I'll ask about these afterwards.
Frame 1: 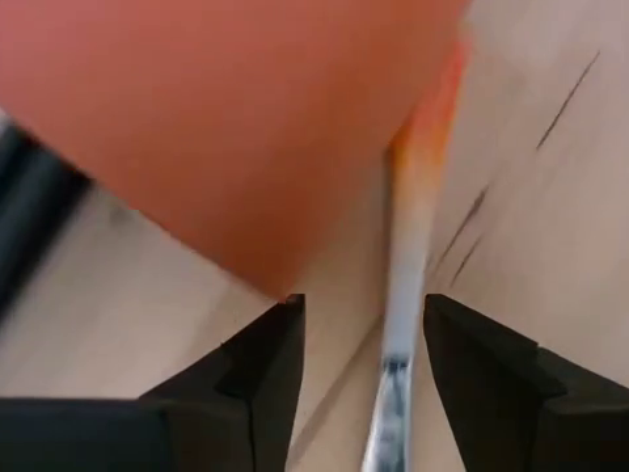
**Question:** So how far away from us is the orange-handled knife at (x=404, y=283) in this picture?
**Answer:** About 13 centimeters.

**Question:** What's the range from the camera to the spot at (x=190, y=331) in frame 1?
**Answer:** About 13 centimeters.

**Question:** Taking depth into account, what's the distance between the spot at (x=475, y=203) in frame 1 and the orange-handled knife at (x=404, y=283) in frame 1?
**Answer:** About 3 centimeters.

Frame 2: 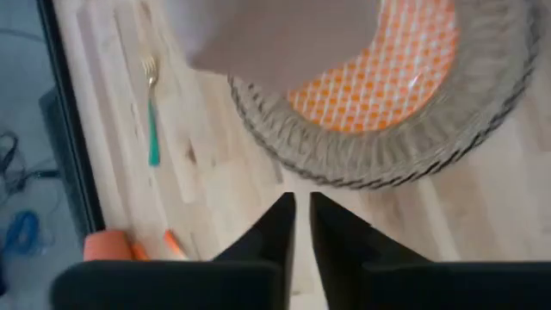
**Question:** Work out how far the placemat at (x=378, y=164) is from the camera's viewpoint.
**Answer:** About 35 centimeters.

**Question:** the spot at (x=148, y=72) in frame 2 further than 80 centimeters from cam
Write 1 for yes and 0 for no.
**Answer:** 0

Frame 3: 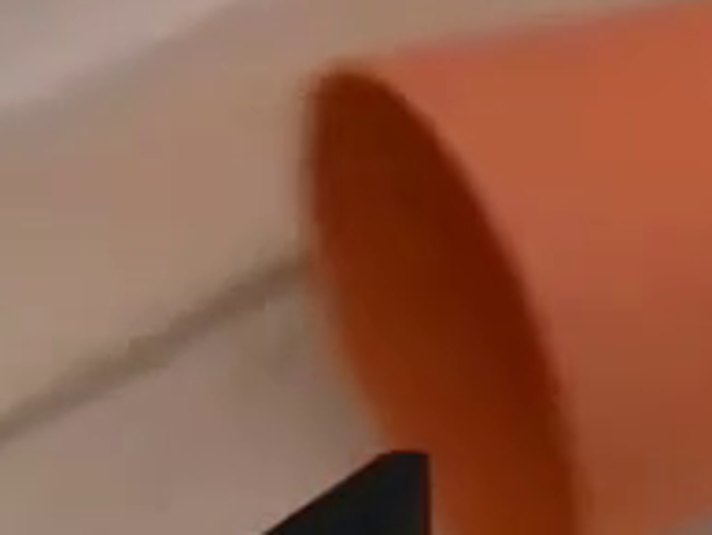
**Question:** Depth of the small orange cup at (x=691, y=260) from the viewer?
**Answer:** About 15 centimeters.

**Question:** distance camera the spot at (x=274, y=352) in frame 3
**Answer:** About 20 centimeters.

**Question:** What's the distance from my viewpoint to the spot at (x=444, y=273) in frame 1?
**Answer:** About 13 centimeters.

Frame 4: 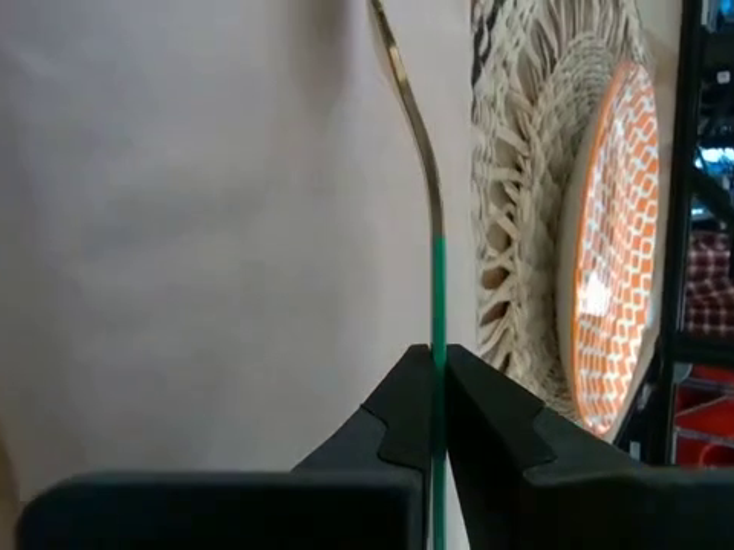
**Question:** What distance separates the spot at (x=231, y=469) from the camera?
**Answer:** About 10 centimeters.

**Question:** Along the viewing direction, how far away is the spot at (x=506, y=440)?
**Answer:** About 6 centimeters.

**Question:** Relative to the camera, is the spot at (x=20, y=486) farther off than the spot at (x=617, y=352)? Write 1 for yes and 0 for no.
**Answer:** 0

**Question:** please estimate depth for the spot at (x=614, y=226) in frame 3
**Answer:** About 15 centimeters.

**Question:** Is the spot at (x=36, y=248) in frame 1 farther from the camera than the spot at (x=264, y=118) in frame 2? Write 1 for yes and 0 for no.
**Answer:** 0

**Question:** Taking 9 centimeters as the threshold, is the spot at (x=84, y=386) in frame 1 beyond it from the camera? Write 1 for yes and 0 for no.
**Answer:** 1

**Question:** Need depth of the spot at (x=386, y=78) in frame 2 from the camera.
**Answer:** About 34 centimeters.

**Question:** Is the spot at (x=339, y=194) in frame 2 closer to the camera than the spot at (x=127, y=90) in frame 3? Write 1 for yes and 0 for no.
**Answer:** 0

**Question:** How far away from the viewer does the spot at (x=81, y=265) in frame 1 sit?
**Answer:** About 13 centimeters.

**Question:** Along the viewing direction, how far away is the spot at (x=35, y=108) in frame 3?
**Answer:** About 21 centimeters.

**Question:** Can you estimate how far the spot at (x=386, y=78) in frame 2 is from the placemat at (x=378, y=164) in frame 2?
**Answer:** About 11 centimeters.

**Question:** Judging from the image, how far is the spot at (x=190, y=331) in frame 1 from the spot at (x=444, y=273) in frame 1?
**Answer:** About 8 centimeters.

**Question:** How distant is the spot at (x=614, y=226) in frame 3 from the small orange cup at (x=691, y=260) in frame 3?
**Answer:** About 1 centimeter.

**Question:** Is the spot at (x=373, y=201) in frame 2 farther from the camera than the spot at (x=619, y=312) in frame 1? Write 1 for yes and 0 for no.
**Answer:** 1

